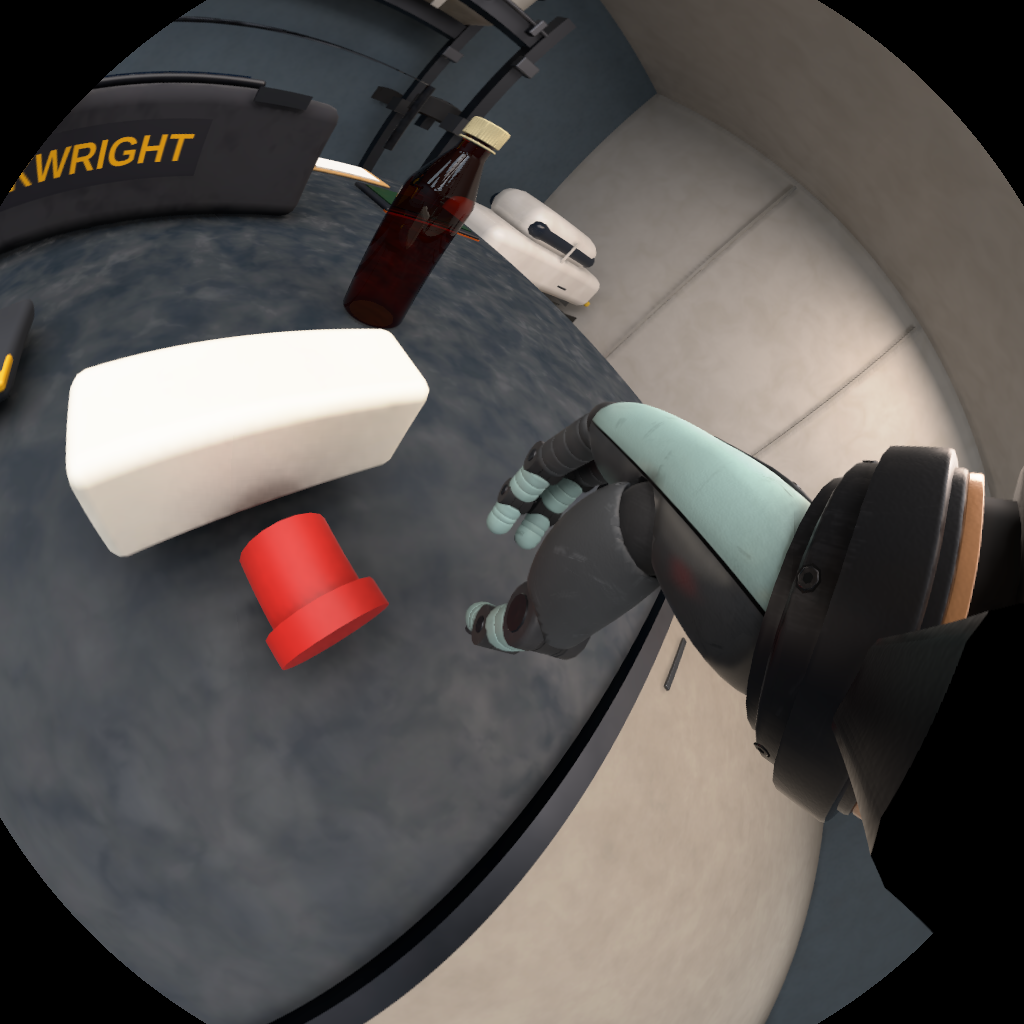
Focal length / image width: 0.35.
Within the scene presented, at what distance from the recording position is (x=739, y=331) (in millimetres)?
3014

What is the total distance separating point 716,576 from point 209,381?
0.144 meters

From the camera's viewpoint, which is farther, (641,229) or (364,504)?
(641,229)

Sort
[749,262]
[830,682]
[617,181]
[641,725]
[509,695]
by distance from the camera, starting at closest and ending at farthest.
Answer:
[830,682] → [509,695] → [641,725] → [749,262] → [617,181]

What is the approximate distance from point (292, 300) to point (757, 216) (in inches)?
184.55

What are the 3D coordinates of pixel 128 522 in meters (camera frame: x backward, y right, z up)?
(-0.070, -0.127, -0.003)

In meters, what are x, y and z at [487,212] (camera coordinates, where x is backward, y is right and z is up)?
(-2.119, -0.191, 2.337)

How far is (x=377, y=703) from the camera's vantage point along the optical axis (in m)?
0.152

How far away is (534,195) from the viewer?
3413 mm

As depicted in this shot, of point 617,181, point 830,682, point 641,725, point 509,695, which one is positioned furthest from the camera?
point 617,181

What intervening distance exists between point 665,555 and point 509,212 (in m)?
3.270

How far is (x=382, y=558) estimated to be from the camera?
7.76 inches

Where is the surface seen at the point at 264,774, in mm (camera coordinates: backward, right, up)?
(-100, -108, -114)

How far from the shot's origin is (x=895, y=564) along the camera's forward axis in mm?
22

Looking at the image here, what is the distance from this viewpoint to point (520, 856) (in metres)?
0.127

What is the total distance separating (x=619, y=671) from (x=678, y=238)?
181.20 inches

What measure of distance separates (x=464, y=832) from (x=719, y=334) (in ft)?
14.283

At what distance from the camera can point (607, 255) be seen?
3510 mm

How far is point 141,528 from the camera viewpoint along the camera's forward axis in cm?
7.7

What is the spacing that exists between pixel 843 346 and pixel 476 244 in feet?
13.356

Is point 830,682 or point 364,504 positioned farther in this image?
point 364,504

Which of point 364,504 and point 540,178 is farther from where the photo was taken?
point 540,178

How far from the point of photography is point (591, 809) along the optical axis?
1.023 meters
